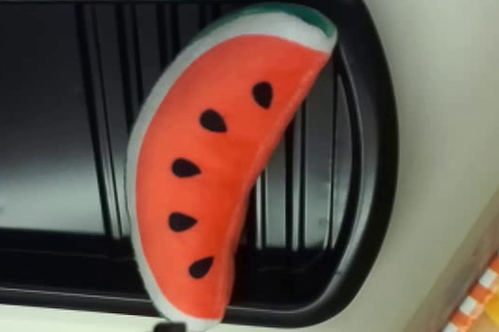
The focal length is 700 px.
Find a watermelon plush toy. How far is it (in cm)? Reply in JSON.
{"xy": [231, 87], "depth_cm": 23.9}
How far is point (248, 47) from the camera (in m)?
0.233
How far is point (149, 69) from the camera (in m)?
0.293
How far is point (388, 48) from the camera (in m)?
0.272
